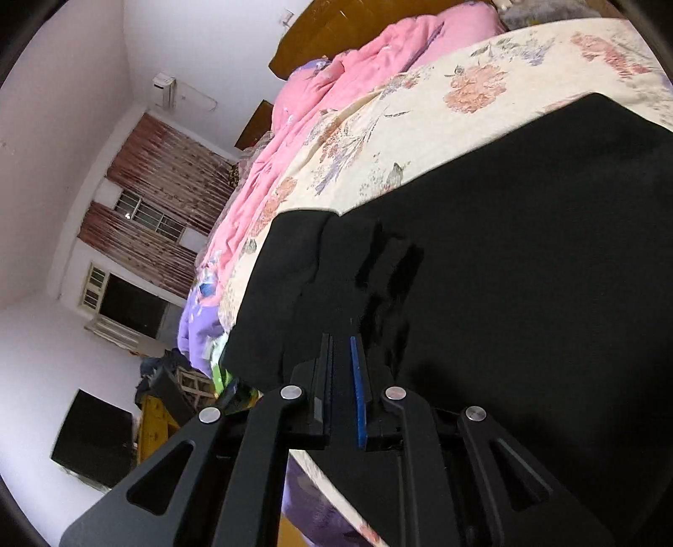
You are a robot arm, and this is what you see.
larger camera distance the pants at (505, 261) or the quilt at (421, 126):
the quilt
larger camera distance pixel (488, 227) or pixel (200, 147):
pixel (200, 147)
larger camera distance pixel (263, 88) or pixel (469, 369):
pixel (263, 88)
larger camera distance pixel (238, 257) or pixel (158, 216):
pixel (158, 216)
